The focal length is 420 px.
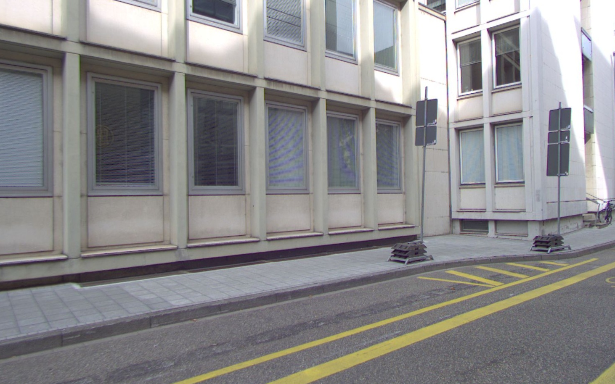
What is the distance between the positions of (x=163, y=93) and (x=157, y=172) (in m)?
1.59

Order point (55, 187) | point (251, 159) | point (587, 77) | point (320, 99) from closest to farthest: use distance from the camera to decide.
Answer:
point (55, 187) → point (251, 159) → point (320, 99) → point (587, 77)

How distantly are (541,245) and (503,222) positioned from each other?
326 centimetres

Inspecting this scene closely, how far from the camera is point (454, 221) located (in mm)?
15535

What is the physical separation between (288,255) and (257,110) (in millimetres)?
3480

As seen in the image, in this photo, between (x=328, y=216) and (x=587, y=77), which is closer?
(x=328, y=216)

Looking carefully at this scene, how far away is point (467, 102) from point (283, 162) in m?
8.32

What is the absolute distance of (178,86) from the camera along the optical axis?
8547 millimetres

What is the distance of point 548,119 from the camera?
13.8 meters

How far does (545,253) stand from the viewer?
35.1ft

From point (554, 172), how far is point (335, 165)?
623 cm

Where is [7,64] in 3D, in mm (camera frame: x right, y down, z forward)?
(-5037, -2066, 7024)

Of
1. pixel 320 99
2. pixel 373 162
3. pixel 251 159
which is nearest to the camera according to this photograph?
pixel 251 159

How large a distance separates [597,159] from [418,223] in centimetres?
1129

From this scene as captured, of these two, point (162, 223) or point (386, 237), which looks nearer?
point (162, 223)

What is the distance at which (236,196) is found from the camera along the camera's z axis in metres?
9.71

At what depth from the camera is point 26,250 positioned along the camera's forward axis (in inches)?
282

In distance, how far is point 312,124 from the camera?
11162 millimetres

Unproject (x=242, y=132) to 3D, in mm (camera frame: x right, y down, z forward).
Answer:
(-1532, -1356, 9786)

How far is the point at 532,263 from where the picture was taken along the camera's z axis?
955cm

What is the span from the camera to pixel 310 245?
1069 centimetres

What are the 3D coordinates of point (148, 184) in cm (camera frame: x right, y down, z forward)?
(-321, -15, 846)

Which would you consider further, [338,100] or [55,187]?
[338,100]
